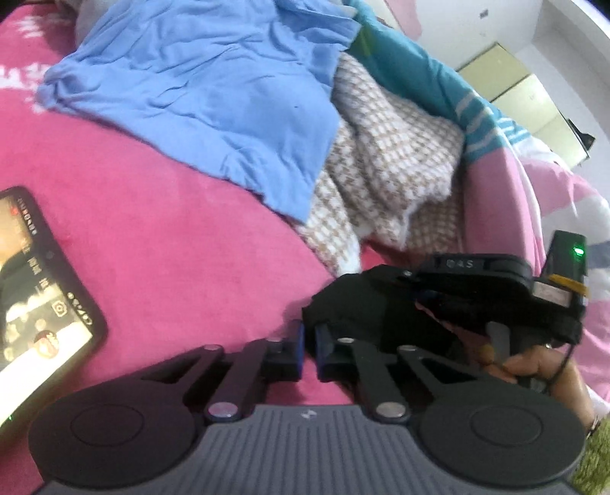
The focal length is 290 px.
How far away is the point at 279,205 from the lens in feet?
0.69

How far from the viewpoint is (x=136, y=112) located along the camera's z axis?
0.14 meters

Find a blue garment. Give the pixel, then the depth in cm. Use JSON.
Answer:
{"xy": [214, 95], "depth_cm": 19.5}

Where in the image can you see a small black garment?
(355, 305)

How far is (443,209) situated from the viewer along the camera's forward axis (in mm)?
314

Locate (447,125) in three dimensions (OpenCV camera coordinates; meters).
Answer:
(0.164, -0.157, 0.276)

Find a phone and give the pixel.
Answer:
(38, 289)

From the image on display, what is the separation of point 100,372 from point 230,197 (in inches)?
5.35

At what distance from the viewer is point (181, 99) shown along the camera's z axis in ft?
0.57

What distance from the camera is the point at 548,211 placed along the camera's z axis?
11.21 inches

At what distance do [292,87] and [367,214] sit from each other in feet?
0.46

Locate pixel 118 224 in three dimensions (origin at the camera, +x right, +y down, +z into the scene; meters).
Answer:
(-0.084, -0.016, 0.107)

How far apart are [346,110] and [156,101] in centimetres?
18.2

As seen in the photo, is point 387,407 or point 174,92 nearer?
point 387,407

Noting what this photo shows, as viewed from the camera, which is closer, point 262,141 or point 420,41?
point 262,141

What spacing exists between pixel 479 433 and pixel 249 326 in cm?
11.2

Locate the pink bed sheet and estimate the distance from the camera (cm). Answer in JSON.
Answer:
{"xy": [172, 248], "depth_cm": 12.5}

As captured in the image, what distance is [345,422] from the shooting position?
56 millimetres

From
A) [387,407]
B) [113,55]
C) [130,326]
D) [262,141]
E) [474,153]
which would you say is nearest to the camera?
[387,407]

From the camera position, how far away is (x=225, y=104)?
0.658 feet

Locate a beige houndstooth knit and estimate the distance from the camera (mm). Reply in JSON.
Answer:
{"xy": [381, 160], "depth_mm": 239}

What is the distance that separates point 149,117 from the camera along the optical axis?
0.14 m
